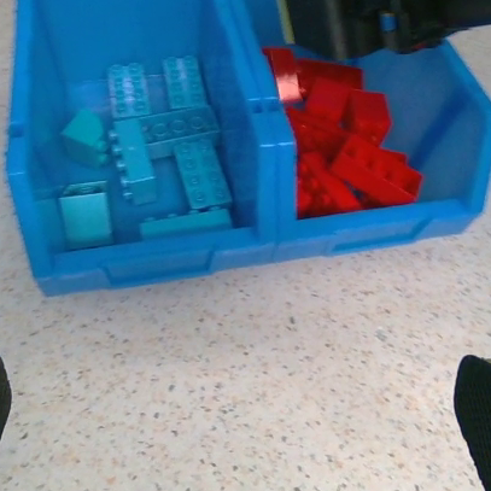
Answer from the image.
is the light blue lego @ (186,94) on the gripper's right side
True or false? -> false
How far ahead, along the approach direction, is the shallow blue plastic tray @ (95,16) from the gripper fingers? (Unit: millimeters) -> 349 mm
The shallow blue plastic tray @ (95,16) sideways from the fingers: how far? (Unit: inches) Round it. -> 5 in left
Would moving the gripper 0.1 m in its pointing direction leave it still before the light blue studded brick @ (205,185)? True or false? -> true
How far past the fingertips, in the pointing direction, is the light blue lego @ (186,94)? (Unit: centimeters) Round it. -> 35 cm
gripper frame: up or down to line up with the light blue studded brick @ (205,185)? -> down
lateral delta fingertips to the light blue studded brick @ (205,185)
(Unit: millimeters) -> 22 mm left
